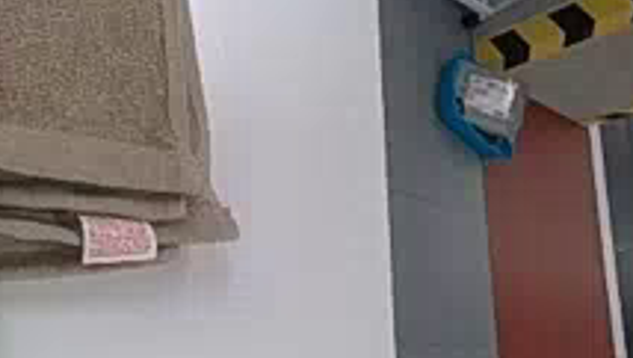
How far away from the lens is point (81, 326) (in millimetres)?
220

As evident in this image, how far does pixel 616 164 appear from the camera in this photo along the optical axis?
2984 mm

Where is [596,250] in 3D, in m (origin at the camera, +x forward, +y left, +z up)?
(2.646, -1.071, -0.285)

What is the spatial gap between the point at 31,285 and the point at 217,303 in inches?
3.23

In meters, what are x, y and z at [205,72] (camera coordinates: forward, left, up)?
(0.293, 0.051, 0.048)

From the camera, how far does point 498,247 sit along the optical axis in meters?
2.110

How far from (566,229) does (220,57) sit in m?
2.407

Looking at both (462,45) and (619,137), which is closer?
(462,45)

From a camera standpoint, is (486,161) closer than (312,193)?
No

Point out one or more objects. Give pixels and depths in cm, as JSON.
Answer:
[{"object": "small white label", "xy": [119, 241], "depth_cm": 22.5}]

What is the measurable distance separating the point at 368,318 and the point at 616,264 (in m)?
2.704

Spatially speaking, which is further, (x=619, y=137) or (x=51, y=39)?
(x=619, y=137)

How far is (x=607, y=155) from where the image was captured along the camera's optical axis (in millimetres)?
2933

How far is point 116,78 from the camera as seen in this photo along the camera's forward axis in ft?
0.813

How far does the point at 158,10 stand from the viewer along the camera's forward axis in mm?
273

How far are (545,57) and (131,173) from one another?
2.136m

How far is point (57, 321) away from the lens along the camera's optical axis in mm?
215

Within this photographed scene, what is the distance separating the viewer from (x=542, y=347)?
2172mm
